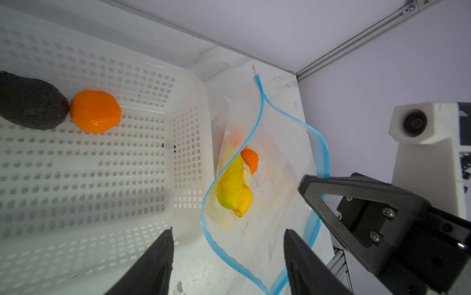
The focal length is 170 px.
> Which side of the frame, right or left, is free of the white basket at (x=94, y=193)?
right
> In a per-half count of items, which half's total, left or right, does the orange fruit at (x=95, y=110) not add to?
right
